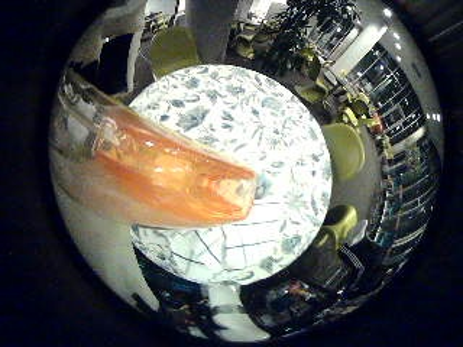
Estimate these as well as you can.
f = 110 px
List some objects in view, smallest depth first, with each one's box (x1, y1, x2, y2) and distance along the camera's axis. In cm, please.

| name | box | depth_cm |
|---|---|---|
| yellow-green chair | [302, 53, 321, 81] | 157.7 |
| yellow-green chair | [294, 82, 328, 104] | 203.6 |

